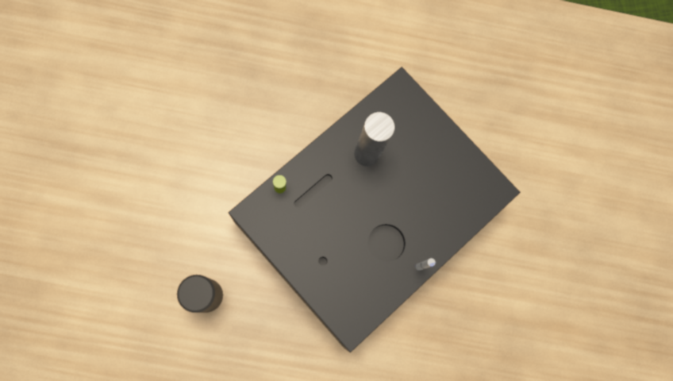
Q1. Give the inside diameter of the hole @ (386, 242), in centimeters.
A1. 2.3 centimetres

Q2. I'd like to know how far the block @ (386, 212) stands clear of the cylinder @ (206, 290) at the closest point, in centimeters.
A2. 3.3 centimetres

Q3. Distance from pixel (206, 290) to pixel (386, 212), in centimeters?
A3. 11.7 centimetres

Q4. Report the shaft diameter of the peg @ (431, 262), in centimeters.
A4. 0.4 centimetres

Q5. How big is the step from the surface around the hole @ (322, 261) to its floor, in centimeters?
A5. 0.8 centimetres

